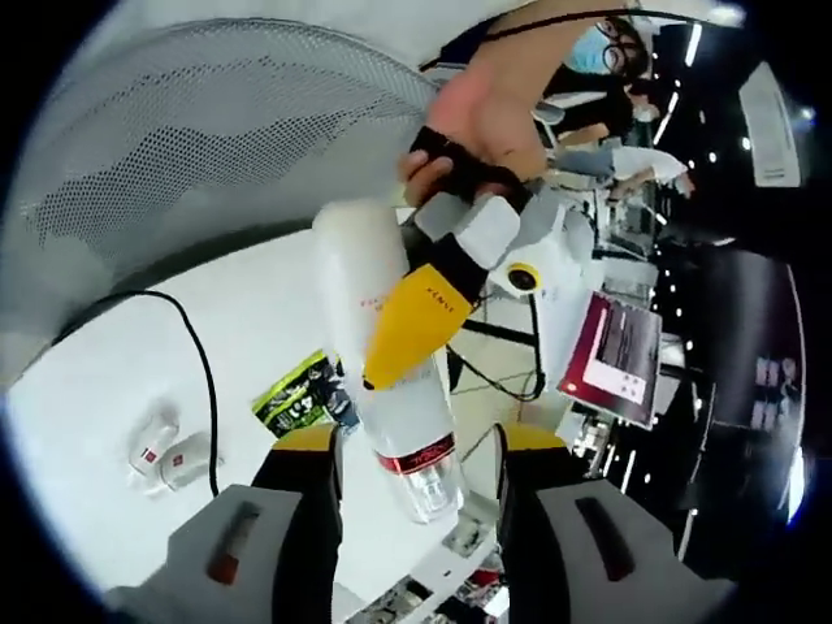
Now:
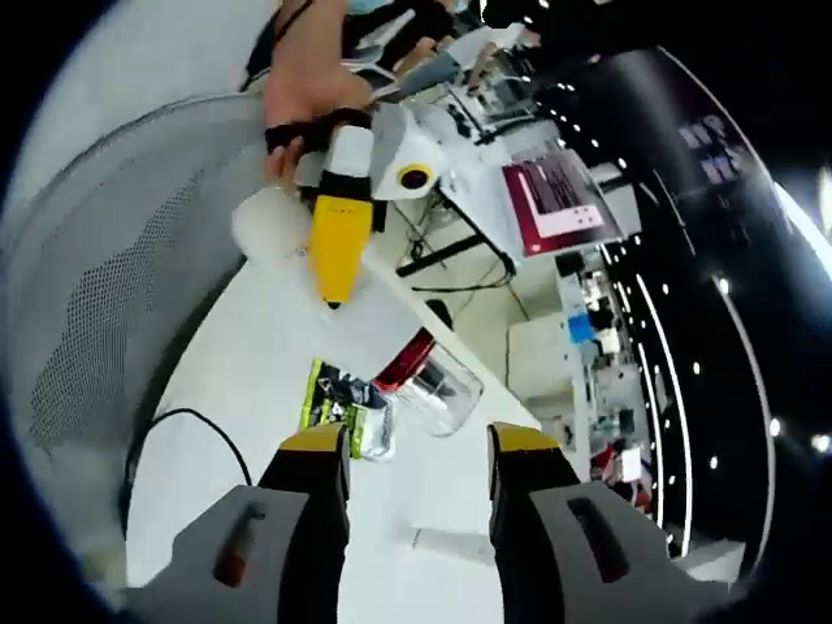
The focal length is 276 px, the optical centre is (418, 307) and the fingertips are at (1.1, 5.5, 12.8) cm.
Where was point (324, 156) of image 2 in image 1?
[461, 215]
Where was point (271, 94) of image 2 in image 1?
[448, 94]
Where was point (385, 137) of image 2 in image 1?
[527, 227]
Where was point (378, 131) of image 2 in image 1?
[525, 221]
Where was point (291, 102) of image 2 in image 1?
[463, 119]
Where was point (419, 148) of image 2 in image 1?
[546, 256]
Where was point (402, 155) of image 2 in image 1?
[528, 252]
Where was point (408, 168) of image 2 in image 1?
[524, 267]
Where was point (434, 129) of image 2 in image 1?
[572, 246]
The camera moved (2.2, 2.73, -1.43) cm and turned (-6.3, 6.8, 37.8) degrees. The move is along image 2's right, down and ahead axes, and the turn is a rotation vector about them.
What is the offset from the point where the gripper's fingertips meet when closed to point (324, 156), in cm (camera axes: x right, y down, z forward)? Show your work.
In image 1: (461, 215)
Lens distortion: too large to triangulate
Estimated depth ~ 14.4 cm
Right of the camera ~ -5.8 cm
Down from the camera ~ -9.3 cm
From the fingertips = (right, down, depth) - fingertips = (-5.8, -9.3, 14.4) - (1.1, 5.5, 12.8) = (-6.9, -14.8, 1.6) cm
Would the fingertips close on that exact spot? no
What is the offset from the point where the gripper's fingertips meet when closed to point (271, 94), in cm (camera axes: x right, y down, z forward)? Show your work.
In image 1: (448, 94)
Lens distortion: too large to triangulate
Estimated depth ~ 13.9 cm
Right of the camera ~ -11.2 cm
Down from the camera ~ -16.2 cm
From the fingertips = (right, down, depth) - fingertips = (-11.2, -16.2, 13.9) - (1.1, 5.5, 12.8) = (-12.3, -21.7, 1.1) cm
Would the fingertips close on that exact spot? no
